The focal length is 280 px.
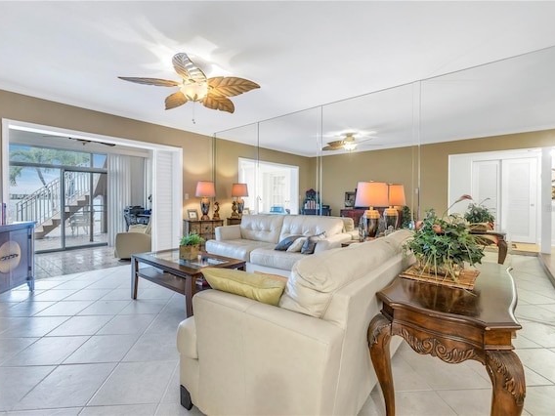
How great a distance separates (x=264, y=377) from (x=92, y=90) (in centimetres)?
398

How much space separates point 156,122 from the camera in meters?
4.92

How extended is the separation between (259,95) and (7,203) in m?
3.47

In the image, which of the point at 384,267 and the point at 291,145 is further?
the point at 291,145

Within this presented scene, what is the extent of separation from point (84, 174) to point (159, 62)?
5275mm

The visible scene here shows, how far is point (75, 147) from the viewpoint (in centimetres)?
615

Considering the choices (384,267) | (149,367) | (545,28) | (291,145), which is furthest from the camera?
(291,145)

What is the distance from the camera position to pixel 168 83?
2.58 metres

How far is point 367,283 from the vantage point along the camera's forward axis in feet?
4.30

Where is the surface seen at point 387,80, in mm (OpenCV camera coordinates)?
(1302, -1516, 3328)

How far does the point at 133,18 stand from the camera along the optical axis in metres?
2.13

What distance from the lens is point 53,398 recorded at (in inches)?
62.9

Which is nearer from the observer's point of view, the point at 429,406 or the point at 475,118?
the point at 429,406

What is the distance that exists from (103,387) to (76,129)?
12.2ft

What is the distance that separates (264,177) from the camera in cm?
562

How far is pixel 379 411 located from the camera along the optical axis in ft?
5.11

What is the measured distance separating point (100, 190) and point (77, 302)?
188 inches

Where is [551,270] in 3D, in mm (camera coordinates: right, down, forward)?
(3028, 688, 3150)

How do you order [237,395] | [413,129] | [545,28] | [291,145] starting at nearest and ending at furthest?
[237,395] < [545,28] < [413,129] < [291,145]

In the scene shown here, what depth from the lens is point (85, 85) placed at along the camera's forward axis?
335 centimetres

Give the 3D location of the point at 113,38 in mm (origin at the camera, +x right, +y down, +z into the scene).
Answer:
(-1441, -1489, 2386)

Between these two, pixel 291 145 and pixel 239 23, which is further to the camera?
pixel 291 145

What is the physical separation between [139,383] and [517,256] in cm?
421
